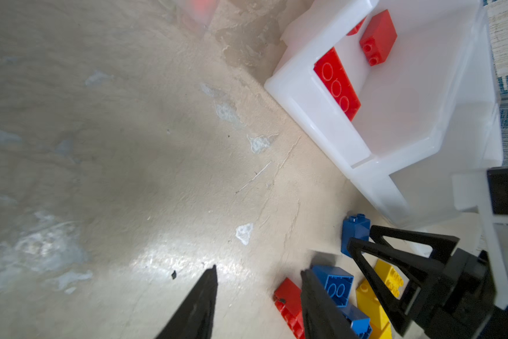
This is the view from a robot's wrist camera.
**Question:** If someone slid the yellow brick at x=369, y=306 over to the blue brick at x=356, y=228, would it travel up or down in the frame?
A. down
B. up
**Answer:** B

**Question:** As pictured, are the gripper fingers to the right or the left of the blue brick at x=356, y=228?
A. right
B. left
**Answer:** B

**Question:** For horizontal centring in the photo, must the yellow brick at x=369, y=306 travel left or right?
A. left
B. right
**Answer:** A

